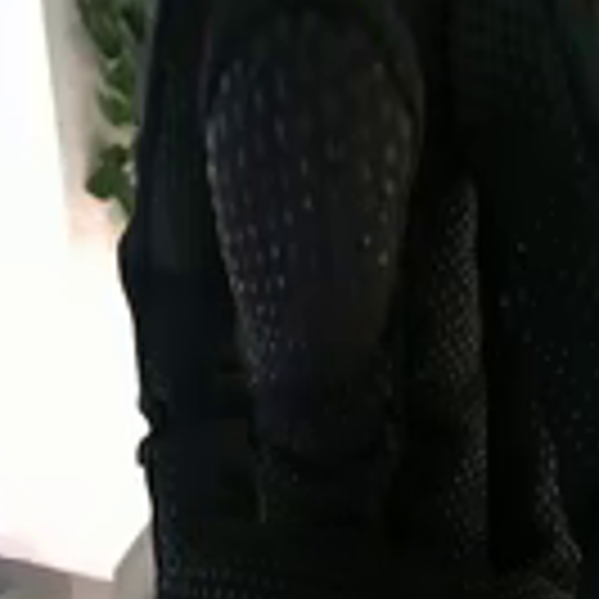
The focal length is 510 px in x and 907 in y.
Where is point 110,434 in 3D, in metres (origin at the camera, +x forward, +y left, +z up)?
(2.669, 0.929, -0.375)

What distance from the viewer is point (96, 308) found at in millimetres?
2582

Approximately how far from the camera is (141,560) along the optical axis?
2.85 metres

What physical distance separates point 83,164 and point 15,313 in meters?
0.52

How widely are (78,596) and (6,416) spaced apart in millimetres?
619

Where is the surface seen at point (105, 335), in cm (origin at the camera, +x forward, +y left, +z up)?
(262.7, 93.9, -9.6)

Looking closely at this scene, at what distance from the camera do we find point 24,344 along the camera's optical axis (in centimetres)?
260.2

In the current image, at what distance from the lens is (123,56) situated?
2.49 meters

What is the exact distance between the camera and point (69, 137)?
2435 mm

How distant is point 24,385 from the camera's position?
2.65 metres

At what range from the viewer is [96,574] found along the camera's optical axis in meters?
2.74

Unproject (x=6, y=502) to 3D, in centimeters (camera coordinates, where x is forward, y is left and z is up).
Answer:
(280.8, 148.5, -58.0)

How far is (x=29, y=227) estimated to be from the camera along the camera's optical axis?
97.73 inches

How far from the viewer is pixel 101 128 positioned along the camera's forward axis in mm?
2567

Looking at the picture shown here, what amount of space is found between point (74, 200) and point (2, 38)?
18.78 inches

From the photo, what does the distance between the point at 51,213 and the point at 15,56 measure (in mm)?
407
